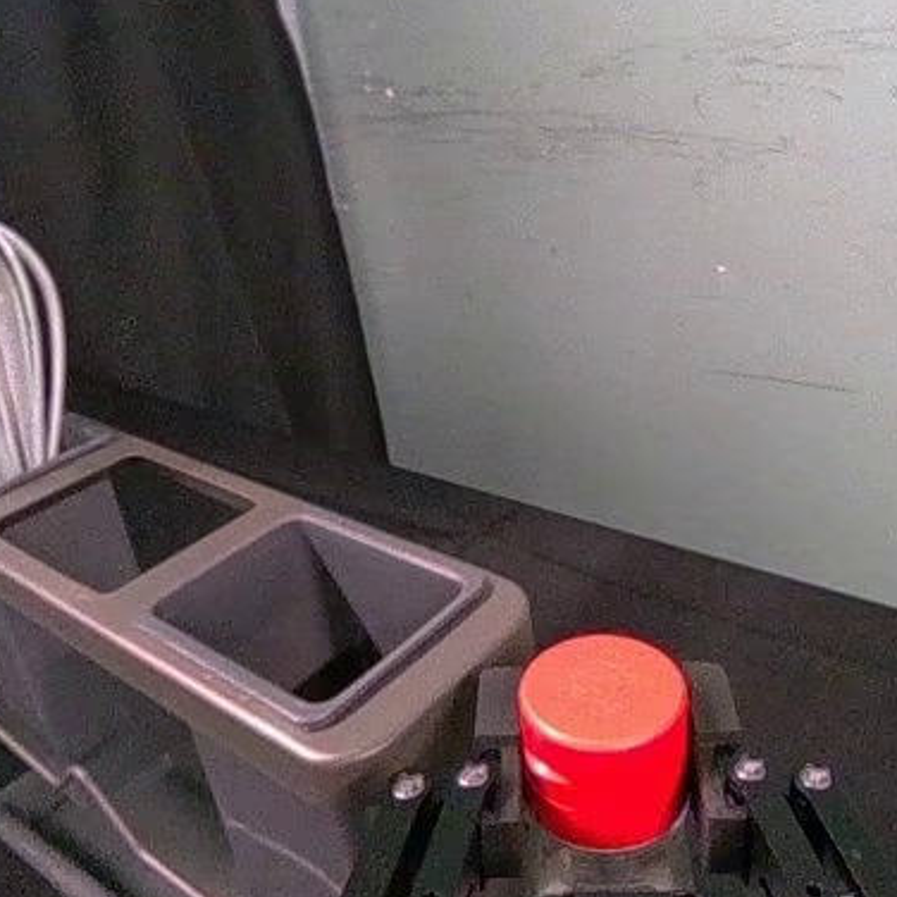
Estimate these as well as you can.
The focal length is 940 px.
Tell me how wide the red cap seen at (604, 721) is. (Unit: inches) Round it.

1

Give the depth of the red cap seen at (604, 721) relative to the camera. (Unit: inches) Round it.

5

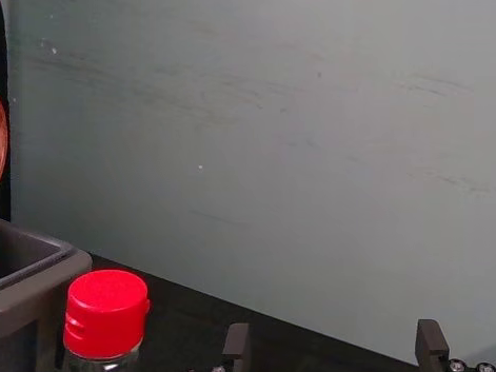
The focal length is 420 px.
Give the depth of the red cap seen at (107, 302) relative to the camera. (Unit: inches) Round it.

6

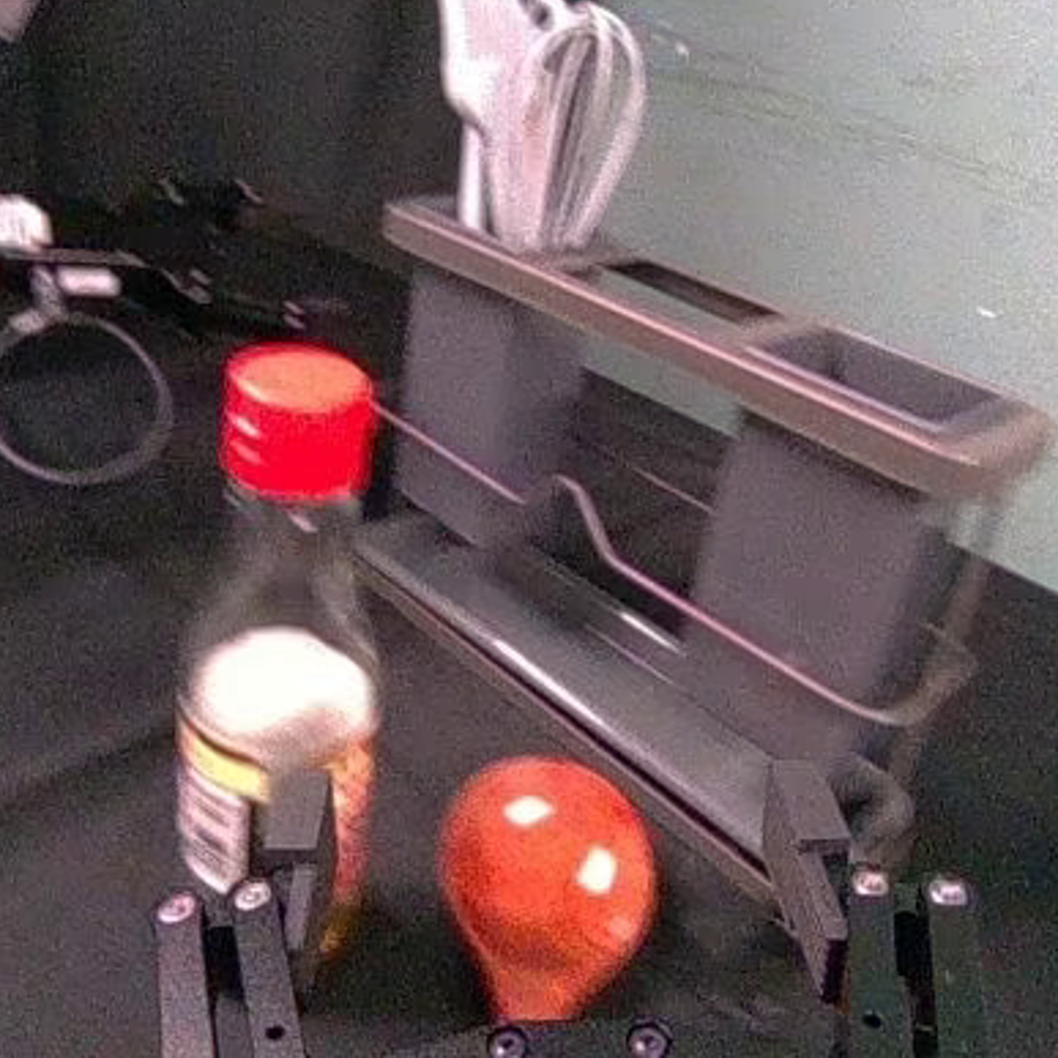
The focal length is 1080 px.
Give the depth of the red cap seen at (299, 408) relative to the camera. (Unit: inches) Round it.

9

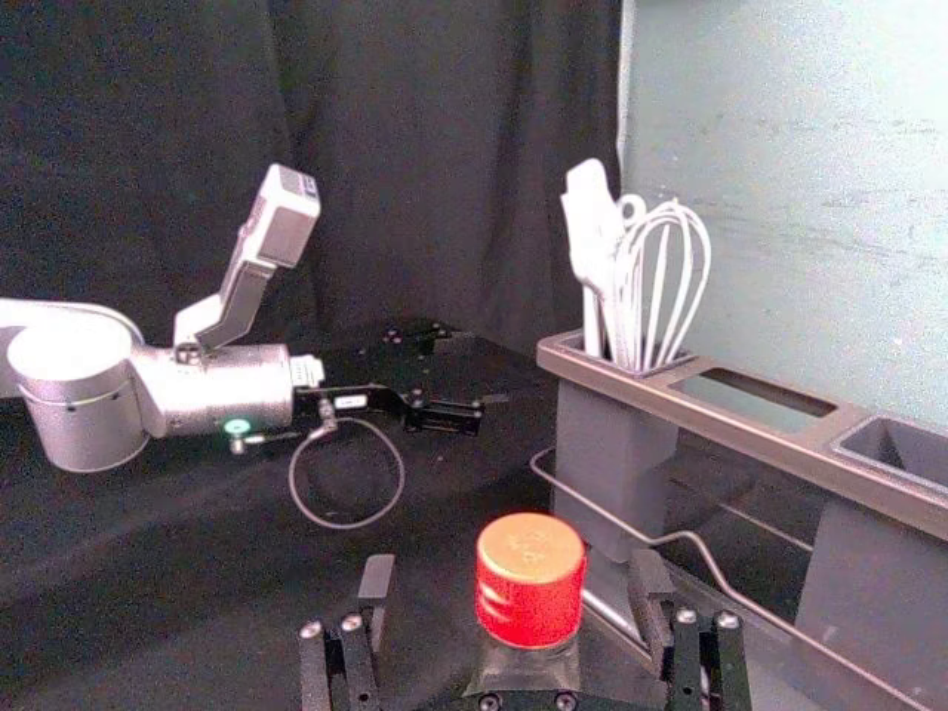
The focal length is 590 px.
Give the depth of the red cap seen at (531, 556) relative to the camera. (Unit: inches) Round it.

6

